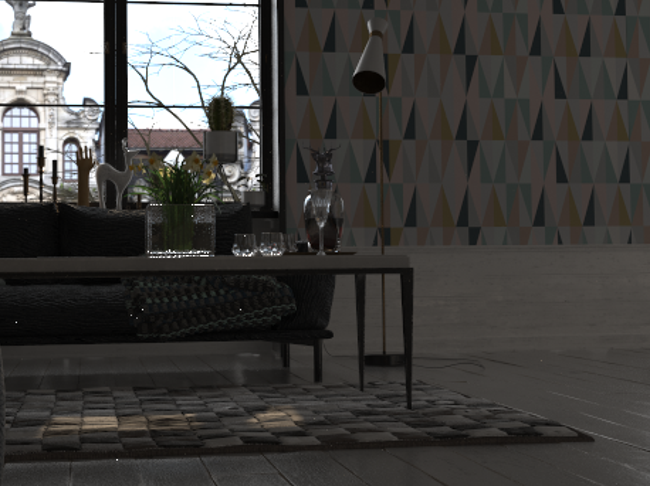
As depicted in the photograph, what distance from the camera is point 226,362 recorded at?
6444mm

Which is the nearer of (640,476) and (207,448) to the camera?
(640,476)

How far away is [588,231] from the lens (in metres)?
7.22

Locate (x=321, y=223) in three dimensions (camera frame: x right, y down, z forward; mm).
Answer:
(-12, -68, 4253)

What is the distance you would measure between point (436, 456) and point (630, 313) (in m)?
4.42

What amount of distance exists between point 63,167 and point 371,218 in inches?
1226

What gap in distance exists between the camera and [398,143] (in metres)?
7.03

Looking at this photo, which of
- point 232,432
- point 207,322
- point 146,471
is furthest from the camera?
point 207,322

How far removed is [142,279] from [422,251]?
226cm

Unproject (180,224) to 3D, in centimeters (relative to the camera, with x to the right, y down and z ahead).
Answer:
(-47, -6, 411)

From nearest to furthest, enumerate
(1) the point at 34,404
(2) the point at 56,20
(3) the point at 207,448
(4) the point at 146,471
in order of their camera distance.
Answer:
(4) the point at 146,471 → (3) the point at 207,448 → (1) the point at 34,404 → (2) the point at 56,20

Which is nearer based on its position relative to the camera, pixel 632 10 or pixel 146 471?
pixel 146 471

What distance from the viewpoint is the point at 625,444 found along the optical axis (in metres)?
3.30

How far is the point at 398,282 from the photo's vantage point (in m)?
7.00

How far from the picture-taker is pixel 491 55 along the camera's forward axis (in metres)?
7.14

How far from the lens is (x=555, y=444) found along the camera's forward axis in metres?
3.31

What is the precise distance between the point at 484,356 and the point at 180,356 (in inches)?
65.5

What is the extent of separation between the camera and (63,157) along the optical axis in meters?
37.0

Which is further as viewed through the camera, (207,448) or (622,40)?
(622,40)

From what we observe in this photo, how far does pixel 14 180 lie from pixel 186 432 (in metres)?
34.5

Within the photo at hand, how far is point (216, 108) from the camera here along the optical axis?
6.82 metres

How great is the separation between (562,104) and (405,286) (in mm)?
3556

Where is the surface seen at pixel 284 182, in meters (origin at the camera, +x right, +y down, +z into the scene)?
(-0.22, -0.34, 6.88)
